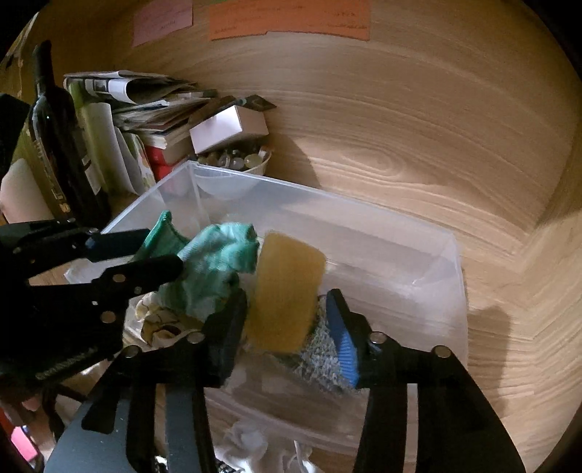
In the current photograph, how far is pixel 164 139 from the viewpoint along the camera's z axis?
213 mm

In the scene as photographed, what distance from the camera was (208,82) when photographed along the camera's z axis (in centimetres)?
24.8

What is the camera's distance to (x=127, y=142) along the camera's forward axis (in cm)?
21.9

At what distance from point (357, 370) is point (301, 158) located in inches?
10.69

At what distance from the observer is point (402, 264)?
18.3 cm

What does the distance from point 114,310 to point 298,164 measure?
276mm

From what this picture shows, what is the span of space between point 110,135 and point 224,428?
0.34m

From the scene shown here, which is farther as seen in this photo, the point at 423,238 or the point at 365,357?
the point at 423,238

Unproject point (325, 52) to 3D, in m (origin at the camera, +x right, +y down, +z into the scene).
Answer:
(0.044, -0.209, 0.180)

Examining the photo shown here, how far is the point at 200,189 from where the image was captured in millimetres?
215

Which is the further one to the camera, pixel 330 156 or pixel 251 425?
pixel 330 156

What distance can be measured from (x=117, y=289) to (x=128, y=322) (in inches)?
4.36

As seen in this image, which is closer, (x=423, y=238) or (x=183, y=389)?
(x=183, y=389)

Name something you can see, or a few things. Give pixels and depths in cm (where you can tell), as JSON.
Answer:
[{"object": "yellow sponge", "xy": [284, 291], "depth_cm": 13.8}, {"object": "white cloth", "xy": [251, 448]}, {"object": "grey knitted cloth", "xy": [317, 353], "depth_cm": 12.7}, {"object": "clear plastic bin", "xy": [418, 233]}, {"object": "dark wine bottle", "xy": [58, 138]}]

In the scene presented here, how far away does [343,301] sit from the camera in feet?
0.34

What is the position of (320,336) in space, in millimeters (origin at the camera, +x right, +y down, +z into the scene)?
(22, 59, 127)

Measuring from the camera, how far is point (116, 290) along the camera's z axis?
7.9 cm

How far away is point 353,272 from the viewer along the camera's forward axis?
0.21 metres
